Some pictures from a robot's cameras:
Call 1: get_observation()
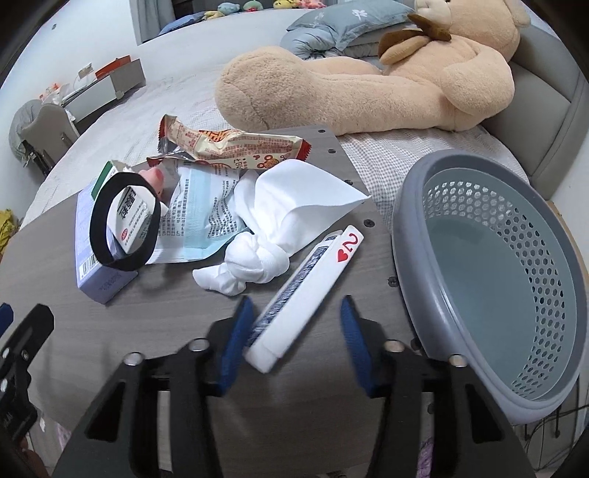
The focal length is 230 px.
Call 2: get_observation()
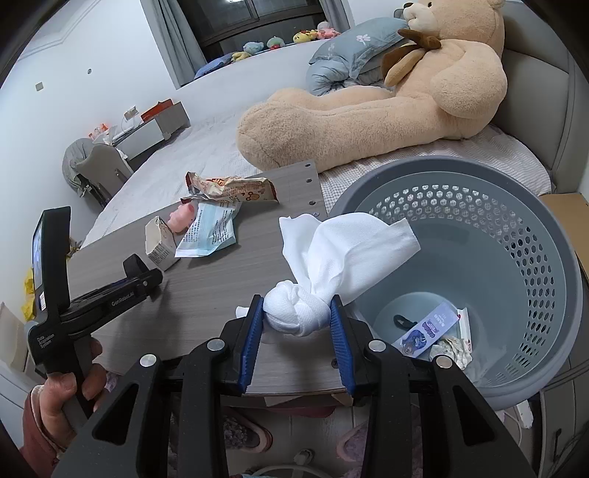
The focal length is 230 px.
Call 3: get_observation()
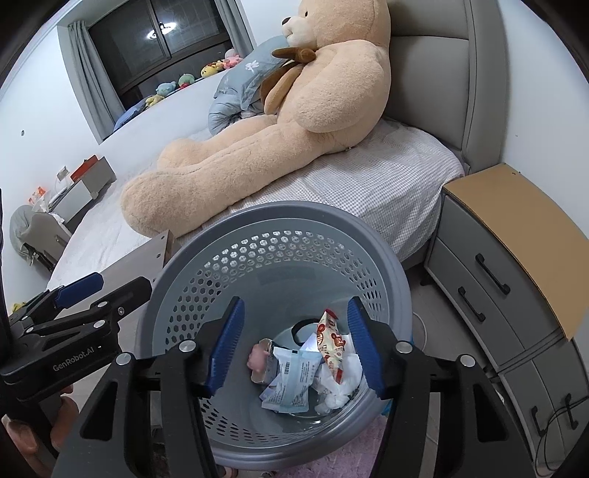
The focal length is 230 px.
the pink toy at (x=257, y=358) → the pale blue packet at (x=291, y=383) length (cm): 8.2
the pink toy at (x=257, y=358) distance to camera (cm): 34.9
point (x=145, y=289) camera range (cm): 13.5
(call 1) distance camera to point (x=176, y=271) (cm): 14.3
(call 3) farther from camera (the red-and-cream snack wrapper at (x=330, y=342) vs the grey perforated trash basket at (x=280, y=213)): red-and-cream snack wrapper
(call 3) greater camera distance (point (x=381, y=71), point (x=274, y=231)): point (x=381, y=71)
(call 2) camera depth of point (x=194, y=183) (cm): 25.6
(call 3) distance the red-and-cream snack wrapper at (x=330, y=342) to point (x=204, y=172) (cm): 43.5
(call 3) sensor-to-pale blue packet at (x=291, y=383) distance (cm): 29.2
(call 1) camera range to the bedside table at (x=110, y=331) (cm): 11.7
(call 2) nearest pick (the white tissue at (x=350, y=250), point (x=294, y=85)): white tissue at (x=350, y=250)
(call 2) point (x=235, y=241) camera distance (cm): 24.8
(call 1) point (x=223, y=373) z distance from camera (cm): 6.6
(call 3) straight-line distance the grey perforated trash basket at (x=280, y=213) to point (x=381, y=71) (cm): 43.0
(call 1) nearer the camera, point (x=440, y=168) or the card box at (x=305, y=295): card box at (x=305, y=295)
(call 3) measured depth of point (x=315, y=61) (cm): 48.5
